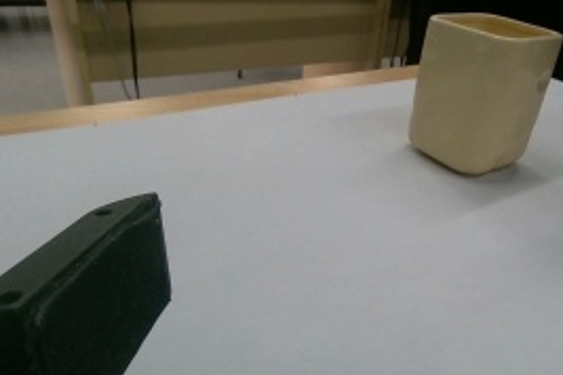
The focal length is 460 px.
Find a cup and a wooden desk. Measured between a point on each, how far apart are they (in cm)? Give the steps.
Cup: pixel (483, 89), depth ≈ 33.2 cm
Wooden desk: pixel (239, 3), depth ≈ 162.0 cm
Offset across the image ≈ 79.3 cm
Depth offset = 162.0 − 33.2 = 128.8 cm
Total distance = √(offset across the image² + depth offset²) = √(79.3² + 128.8²) = 151.3 cm
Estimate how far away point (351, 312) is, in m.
0.236
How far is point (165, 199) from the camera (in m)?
0.305
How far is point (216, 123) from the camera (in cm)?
41.6
